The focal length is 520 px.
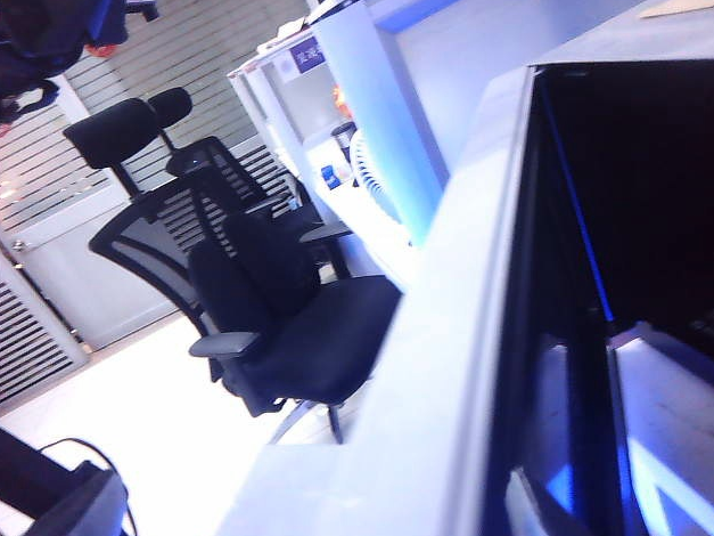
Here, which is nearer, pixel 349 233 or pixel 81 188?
pixel 349 233

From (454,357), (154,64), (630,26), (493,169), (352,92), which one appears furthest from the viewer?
(154,64)

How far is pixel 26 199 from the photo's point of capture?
10.482 feet

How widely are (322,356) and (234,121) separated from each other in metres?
2.299

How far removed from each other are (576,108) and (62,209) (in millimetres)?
3521

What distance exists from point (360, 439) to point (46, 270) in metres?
3.798

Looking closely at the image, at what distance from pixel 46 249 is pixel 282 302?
2390mm

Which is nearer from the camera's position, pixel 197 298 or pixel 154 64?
pixel 197 298

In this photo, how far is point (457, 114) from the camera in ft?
1.739

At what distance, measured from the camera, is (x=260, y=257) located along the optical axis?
1660mm

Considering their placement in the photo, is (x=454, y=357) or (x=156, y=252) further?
(x=156, y=252)

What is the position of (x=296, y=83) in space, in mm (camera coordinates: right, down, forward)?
(-194, -593, 1676)

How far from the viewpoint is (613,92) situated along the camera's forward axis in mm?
295

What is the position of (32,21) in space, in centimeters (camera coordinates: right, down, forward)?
(-17.2, -13.1, 27.7)

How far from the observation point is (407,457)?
10.2 cm

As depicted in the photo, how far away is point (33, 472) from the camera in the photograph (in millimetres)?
498

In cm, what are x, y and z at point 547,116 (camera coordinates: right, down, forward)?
(12.6, -10.0, 34.3)

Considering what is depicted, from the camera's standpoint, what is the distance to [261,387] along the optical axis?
57.52 inches

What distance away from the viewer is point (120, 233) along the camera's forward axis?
59.00 inches

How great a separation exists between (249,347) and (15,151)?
2660mm

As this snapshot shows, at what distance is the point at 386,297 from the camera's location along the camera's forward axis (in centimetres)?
147.3

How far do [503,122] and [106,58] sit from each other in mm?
3316

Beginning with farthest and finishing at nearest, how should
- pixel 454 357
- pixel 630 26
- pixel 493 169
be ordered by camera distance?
pixel 630 26, pixel 493 169, pixel 454 357
